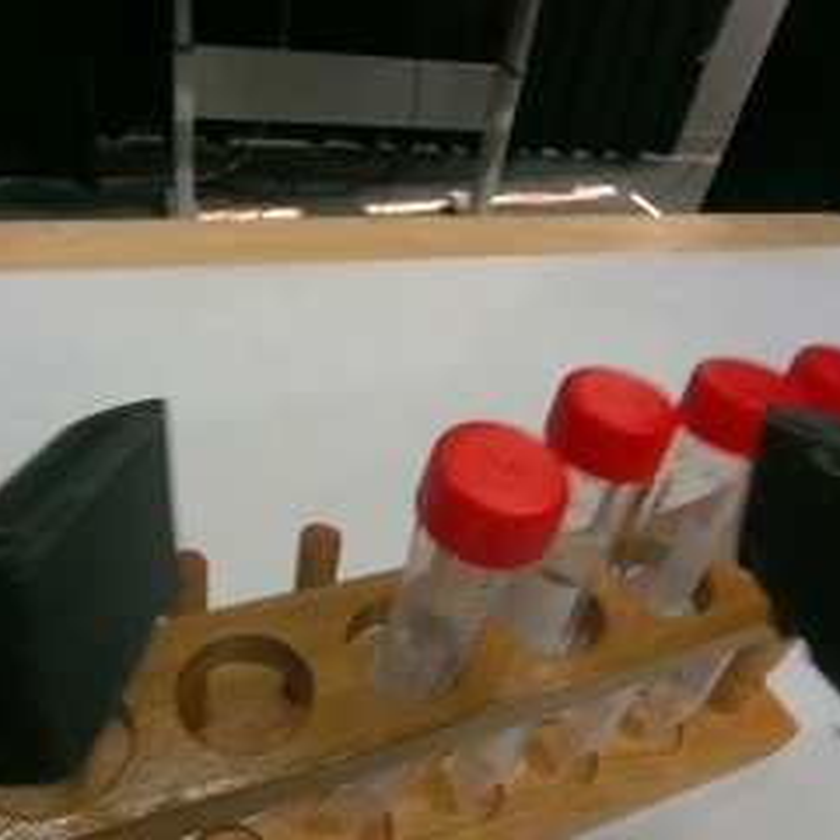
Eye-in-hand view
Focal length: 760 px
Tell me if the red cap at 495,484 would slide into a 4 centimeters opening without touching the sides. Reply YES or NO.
YES

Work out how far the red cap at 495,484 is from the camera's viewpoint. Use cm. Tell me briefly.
9.3 centimeters from the camera.

